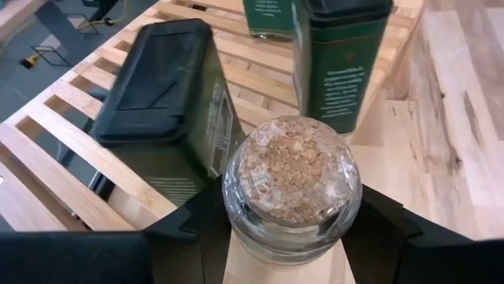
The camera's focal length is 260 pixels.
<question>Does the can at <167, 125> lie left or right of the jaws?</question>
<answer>Left.</answer>
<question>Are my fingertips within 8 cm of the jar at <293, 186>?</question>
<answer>Yes.</answer>
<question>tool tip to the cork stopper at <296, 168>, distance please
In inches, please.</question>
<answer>1.6 in.</answer>
